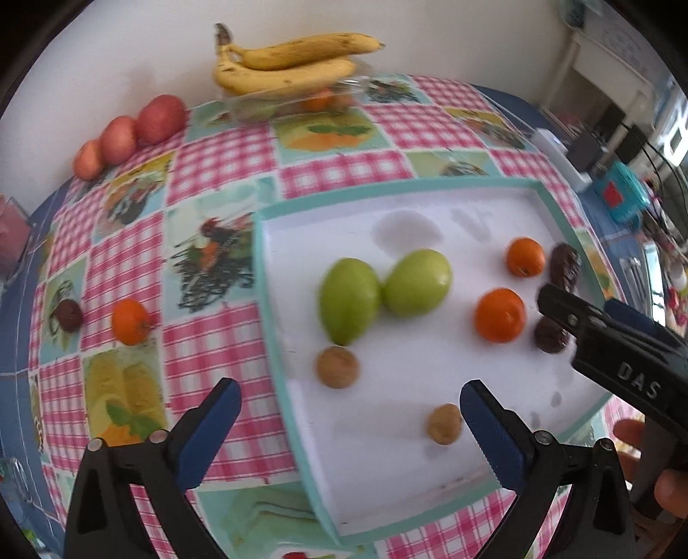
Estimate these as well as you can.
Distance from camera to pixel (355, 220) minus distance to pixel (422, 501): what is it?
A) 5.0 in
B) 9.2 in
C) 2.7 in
C

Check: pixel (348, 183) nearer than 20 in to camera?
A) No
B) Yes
B

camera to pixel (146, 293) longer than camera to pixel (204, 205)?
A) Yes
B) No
B

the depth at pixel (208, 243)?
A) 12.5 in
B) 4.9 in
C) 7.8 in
C

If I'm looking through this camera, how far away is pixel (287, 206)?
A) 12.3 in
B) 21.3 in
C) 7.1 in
C

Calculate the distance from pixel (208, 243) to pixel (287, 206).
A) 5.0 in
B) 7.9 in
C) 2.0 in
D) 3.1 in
D

